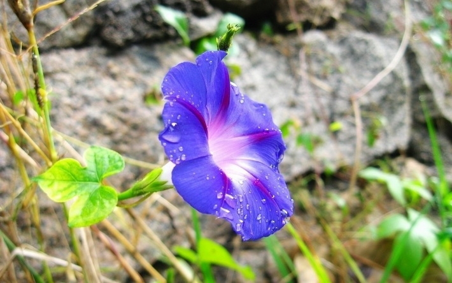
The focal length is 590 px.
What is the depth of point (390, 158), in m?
0.508
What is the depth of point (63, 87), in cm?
32.5
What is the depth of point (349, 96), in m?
0.487
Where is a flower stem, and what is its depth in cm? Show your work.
Position in the image: (42, 94)
Opposite edges: (30, 27), (53, 161)
Apparent size = sqrt((53 - 30)^2 + (161 - 27)^2) = 136 px
True size ≈ 4.9 cm
Depth = focal length * true size / apparent size = 590 * 4.9 / 136 = 21.3 cm
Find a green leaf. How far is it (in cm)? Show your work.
Position in the image: (84, 185)
Opposite edges: (54, 201), (123, 162)
Apparent size = sqrt((123 - 54)^2 + (201 - 162)^2) = 79 px
True size ≈ 2.7 cm
Depth = focal length * true size / apparent size = 590 * 2.7 / 79 = 20.2 cm
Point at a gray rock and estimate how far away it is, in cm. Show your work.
Position in the image: (330, 94)
Opposite edges: (238, 61), (410, 120)
Apparent size = sqrt((410 - 238)^2 + (120 - 61)^2) = 182 px
True size ≈ 14.7 cm
Depth = focal length * true size / apparent size = 590 * 14.7 / 182 = 47.7 cm
